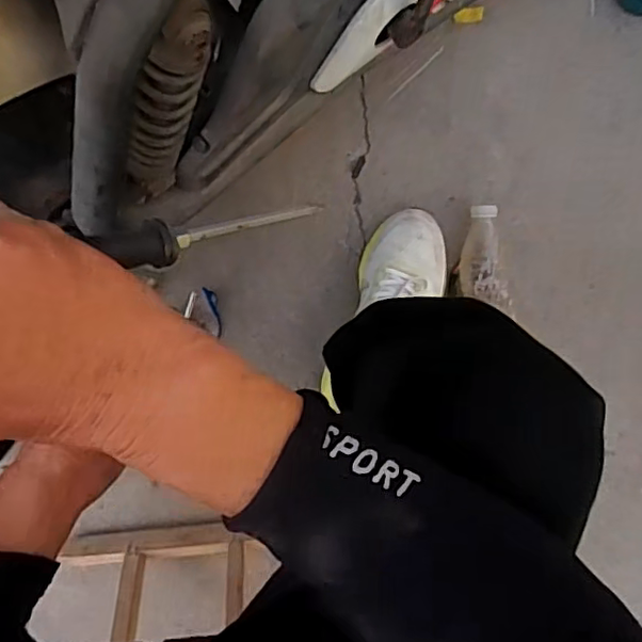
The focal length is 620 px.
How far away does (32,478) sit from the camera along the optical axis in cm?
40.4

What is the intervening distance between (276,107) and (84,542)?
57.7 cm

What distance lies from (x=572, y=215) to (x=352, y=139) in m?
0.295

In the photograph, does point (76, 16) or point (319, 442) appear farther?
point (76, 16)

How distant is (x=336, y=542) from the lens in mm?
245

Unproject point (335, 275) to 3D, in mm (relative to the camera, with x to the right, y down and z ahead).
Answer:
(19, -58, 796)

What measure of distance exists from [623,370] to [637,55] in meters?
0.393

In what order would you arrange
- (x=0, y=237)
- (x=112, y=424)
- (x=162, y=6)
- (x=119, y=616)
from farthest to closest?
1. (x=119, y=616)
2. (x=162, y=6)
3. (x=112, y=424)
4. (x=0, y=237)

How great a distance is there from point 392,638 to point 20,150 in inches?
17.19

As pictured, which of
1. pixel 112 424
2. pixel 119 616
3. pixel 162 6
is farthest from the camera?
pixel 119 616

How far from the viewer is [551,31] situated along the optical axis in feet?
2.484

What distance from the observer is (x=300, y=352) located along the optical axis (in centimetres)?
79.4

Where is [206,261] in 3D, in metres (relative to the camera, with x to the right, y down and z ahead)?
(-0.144, -0.075, 0.792)

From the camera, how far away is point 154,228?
272 millimetres

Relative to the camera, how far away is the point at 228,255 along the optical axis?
79.3 centimetres

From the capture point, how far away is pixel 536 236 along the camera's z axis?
0.773 meters

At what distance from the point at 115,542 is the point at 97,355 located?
2.162ft

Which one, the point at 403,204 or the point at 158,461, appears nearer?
the point at 158,461

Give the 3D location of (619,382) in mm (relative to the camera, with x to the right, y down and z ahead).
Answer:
(381, 78, 780)

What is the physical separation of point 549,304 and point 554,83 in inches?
10.93

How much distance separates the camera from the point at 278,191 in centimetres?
77.3

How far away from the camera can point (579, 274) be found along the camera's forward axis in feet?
2.529
